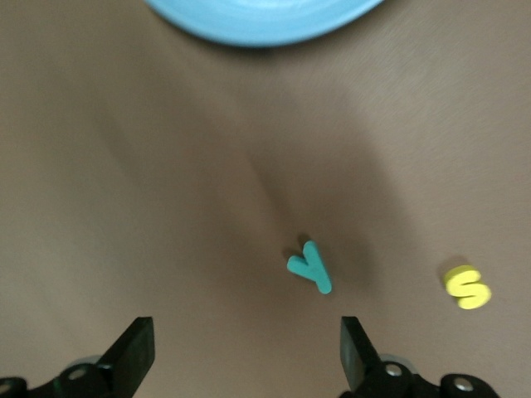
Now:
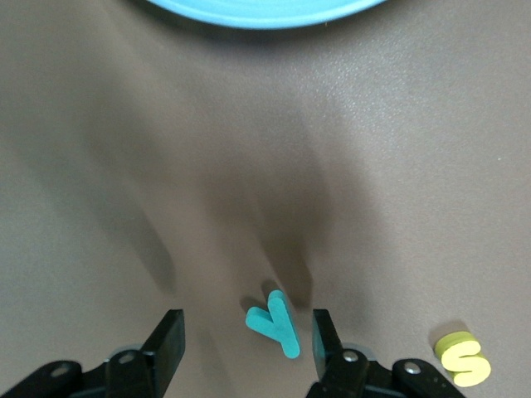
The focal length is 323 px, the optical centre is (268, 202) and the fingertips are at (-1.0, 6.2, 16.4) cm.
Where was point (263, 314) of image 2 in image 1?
[300, 260]
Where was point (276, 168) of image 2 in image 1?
[301, 145]
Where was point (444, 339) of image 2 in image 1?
[449, 272]
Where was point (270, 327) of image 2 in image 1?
[306, 269]
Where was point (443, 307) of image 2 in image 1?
[448, 246]
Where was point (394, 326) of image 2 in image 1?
[407, 264]
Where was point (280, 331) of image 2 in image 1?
[314, 272]
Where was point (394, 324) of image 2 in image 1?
[407, 263]
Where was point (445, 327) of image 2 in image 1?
[450, 262]
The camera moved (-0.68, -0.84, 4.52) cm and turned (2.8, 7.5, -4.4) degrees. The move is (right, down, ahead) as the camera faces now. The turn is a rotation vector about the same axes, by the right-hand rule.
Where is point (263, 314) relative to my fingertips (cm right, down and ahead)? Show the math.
Match in image 1: (300, 260)
Lens distortion: small
Without the rotation = (300, 260) rotated by (-2.8, -7.5, 4.4) degrees = (253, 277)
Parallax in y = 277 − 314 = -37 px
Pixels from centre = 277 − 202 = 75 px
Depth = (focal length × move down − pixels from centre × move ahead) / parallax = (323 × (-0.84) − 75 × 4.52) / (-37) = (-271.32 − 339) / (-37) = -610.32 / (-37) = 16.5 cm
Right of the camera = (x − centre x) × depth / focal length = (263 − 268) × 16.5 / 323 = -0.3 cm
Down from the camera = (y − centre y) × depth / focal length = (314 − 202) × 16.5 / 323 = 5.7 cm
From the fingertips = (right, down, depth) − fingertips = (-0.3, 5.7, 16.5) − (-1.0, 6.2, 16.4) = (0.7, -0.5, 0.1) cm
Between the fingers? yes
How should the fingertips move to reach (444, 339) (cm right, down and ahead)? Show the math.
Match in image 1: (449, 272)
Lens distortion: small
Without the rotation = (449, 272) rotated by (-2.8, -7.5, 4.4) degrees = (393, 295)
Parallax in x = 393 − 444 = -51 px
Pixels from centre = 393 − 268 = 125 px
Depth = (focal length × move right − pixels from centre × move ahead) / parallax = (323 × (-0.68) − 125 × 4.52) / (-51) = (-219.64 − 565) / (-51) = -784.64 / (-51) = 15.4 cm
Right of the camera = (x − centre x) × depth / focal length = (444 − 268) × 15.4 / 323 = 8.4 cm
Down from the camera = (y − centre y) × depth / focal length = (339 − 202) × 15.4 / 323 = 6.5 cm
From the fingertips = (right, down, depth) − fingertips = (8.4, 6.5, 15.4) − (-1.0, 6.2, 16.4) = (9.4, 0.3, -1.0) cm
Between the fingers? no
